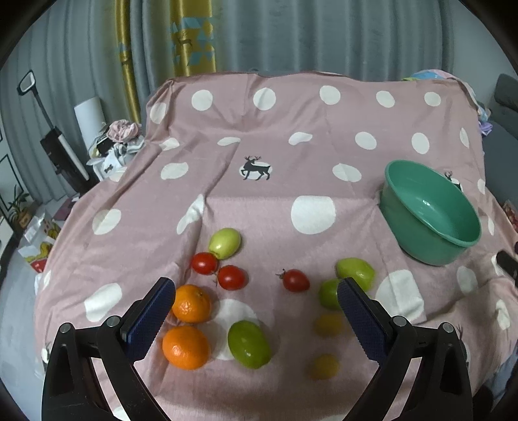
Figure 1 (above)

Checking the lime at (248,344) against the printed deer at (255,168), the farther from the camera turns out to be the printed deer.
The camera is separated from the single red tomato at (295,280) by 20.7 centimeters.
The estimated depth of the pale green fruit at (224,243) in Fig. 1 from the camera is 24.3 centimeters.
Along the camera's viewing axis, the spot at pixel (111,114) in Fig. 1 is 81.5 centimeters out.
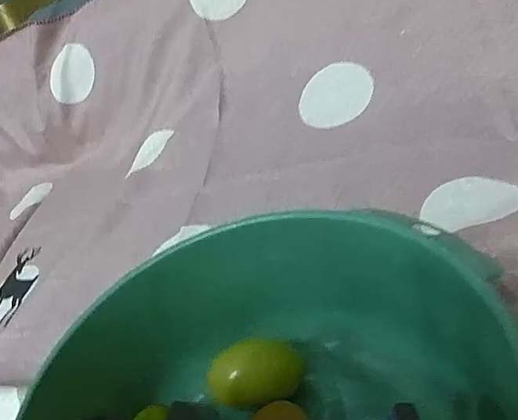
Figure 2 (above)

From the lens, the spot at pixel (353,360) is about 21.5 centimeters away.
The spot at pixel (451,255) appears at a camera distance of 15.7 centimeters.
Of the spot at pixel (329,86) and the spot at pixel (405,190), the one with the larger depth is the spot at pixel (329,86).
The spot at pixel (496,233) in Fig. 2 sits 24.8 centimeters from the camera.
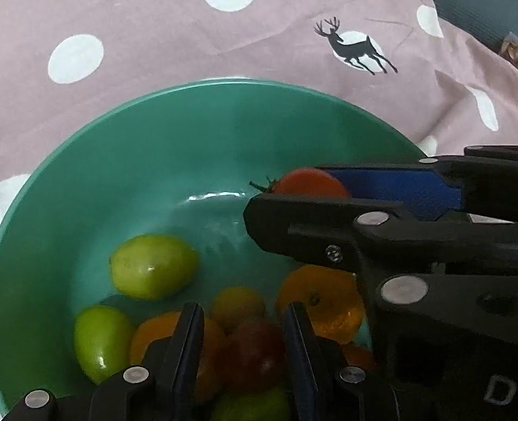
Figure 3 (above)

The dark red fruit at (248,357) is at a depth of 12.3 centimeters.
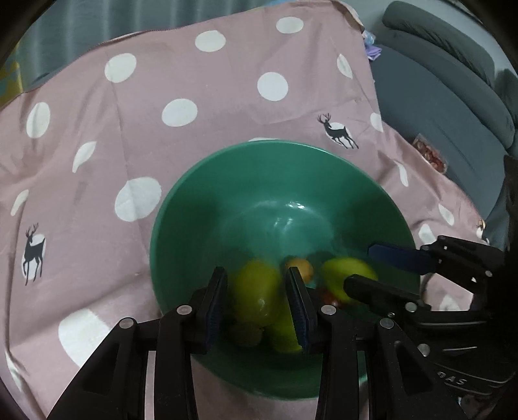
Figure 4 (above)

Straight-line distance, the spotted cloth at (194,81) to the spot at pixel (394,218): 40.8 centimeters.
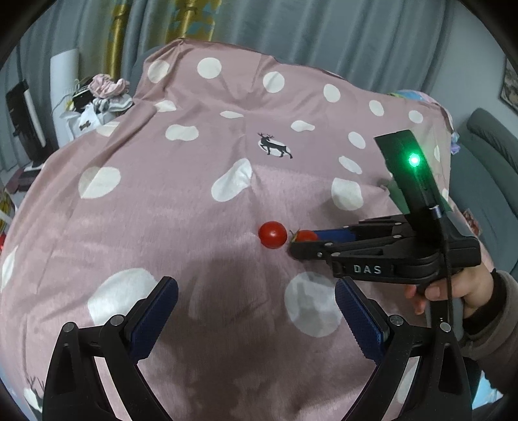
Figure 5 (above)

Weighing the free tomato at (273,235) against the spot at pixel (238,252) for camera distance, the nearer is the spot at pixel (238,252).
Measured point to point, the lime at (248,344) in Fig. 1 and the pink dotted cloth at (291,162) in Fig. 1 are 37.8 centimeters apart.
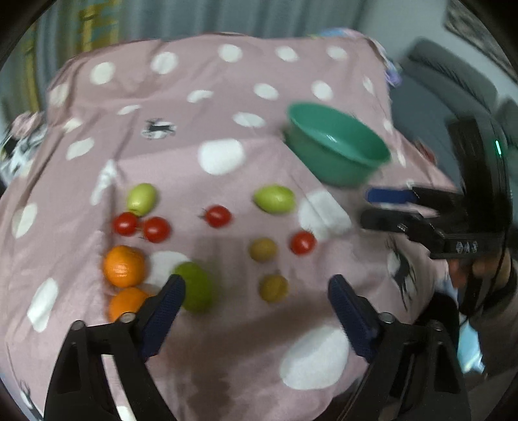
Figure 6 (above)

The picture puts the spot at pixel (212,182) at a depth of 26.5 centimeters.
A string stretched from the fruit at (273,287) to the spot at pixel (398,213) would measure 12.6 centimeters.
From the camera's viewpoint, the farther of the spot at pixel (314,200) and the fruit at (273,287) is the spot at pixel (314,200).
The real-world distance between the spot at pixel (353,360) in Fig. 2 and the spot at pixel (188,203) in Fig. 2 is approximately 22.2 centimeters.
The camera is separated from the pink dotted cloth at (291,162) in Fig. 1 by 42.9 centimeters.
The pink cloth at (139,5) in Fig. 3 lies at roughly 32.8 centimeters from the camera.
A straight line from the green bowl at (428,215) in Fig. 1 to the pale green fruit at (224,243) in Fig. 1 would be 38.4 centimeters long.
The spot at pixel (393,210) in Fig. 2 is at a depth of 30.1 centimeters.
